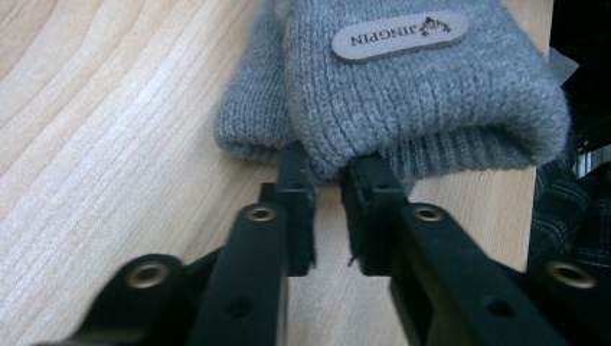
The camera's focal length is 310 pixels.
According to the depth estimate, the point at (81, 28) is 138 mm from the camera.
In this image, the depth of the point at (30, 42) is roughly 130 mm.
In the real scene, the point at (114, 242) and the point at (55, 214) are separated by 23 mm, point to point.
